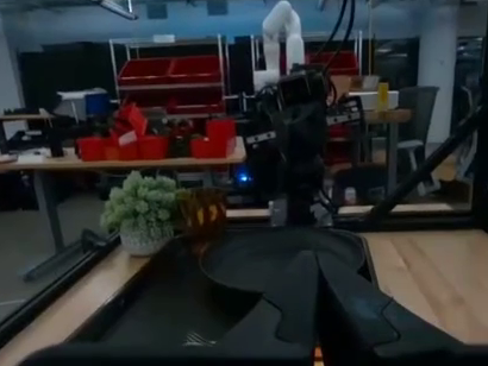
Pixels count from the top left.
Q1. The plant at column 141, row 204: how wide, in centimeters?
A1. 11.3 cm

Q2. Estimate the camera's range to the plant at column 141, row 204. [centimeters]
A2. 63.8 cm

